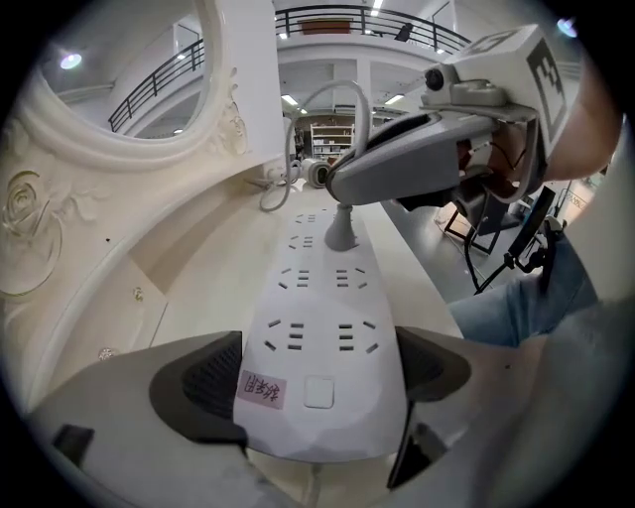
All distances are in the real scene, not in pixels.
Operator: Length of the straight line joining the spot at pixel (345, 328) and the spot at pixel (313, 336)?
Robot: About 0.8 inches
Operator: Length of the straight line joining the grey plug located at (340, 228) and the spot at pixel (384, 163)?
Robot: About 2.6 inches
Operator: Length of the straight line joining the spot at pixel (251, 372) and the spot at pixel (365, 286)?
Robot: About 3.7 inches
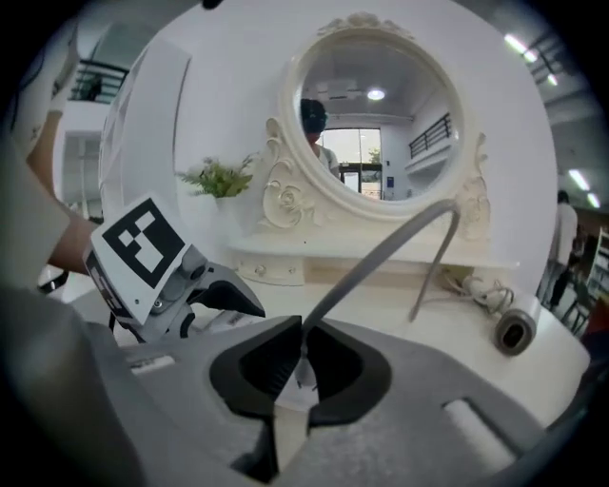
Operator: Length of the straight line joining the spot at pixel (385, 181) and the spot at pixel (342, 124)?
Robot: About 98.9 inches
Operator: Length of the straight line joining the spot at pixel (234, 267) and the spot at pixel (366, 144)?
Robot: About 219.0 inches
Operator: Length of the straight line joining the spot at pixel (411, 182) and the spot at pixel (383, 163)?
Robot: About 47.4 inches
